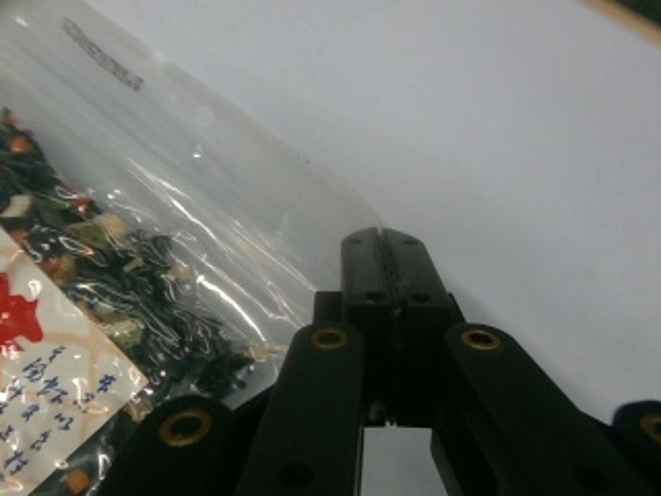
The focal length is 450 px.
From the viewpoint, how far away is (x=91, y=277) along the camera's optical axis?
0.401ft

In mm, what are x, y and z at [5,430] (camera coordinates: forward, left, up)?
(100, 72, -41)

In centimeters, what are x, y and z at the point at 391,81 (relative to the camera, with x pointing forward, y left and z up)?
(18.6, -2.5, 6.9)

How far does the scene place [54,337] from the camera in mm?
111

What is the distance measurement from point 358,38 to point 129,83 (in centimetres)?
9.6

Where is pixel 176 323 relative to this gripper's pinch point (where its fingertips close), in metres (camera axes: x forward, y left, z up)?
(0.010, 0.052, -0.014)

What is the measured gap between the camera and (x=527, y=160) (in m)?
0.177

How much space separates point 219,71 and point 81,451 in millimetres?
142

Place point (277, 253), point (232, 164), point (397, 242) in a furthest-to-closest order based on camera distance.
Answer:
point (232, 164) > point (277, 253) > point (397, 242)

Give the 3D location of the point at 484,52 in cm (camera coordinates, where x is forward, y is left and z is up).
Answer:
(19.7, -6.8, 8.6)

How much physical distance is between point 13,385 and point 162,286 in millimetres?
41

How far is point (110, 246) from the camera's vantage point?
0.421 ft

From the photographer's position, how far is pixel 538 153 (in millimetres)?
179

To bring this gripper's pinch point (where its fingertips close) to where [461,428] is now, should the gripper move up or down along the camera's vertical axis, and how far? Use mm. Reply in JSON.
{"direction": "down", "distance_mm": 20}

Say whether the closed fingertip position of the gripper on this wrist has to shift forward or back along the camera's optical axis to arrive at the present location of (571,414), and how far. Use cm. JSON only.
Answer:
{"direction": "back", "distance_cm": 5.8}

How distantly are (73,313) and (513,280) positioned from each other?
137mm

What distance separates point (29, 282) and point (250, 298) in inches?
2.29

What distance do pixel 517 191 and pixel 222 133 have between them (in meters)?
0.114

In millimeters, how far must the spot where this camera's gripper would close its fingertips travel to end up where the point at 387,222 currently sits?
52

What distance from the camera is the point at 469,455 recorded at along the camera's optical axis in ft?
0.206

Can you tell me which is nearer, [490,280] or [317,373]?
[317,373]

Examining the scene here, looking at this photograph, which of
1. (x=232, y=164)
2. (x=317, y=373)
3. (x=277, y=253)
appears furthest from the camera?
(x=232, y=164)

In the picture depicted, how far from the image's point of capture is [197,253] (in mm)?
144

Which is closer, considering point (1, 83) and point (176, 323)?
point (176, 323)

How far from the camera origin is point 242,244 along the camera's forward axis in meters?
0.145

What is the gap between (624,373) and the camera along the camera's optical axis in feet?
0.484
